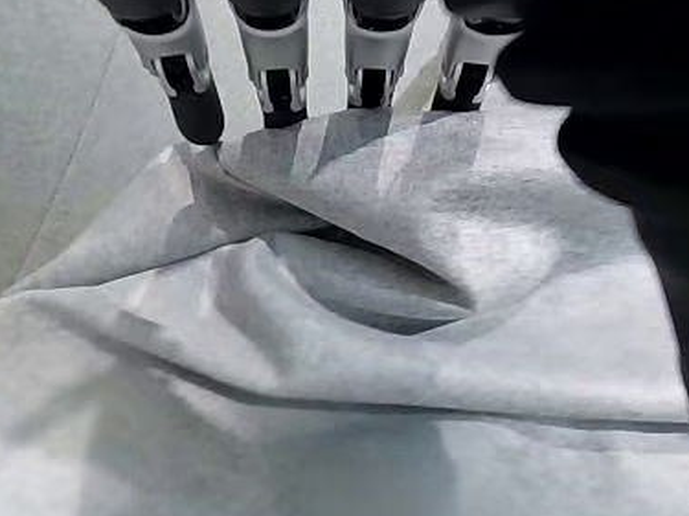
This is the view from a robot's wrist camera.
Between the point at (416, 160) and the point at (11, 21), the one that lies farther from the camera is the point at (11, 21).
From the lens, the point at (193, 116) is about 14.8 cm away.
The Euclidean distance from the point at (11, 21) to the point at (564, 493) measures 29.4 cm.
